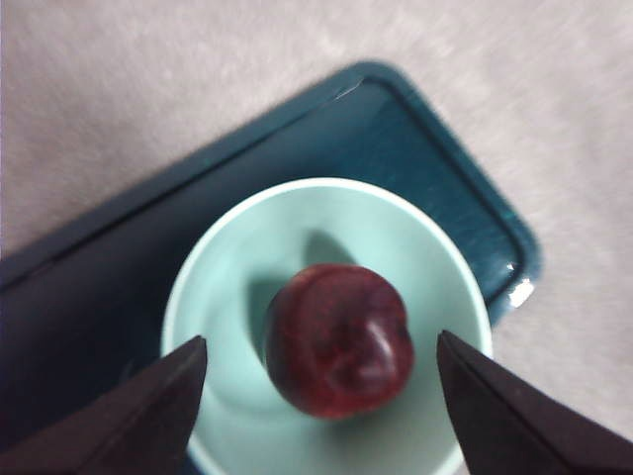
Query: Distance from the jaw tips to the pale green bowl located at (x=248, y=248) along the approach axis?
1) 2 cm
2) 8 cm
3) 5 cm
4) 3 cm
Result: 2
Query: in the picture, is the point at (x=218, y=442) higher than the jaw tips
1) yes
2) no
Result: 2
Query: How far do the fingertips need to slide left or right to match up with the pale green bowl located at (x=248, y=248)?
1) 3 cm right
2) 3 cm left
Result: 2
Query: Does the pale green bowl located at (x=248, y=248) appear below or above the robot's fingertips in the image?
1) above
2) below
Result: 1
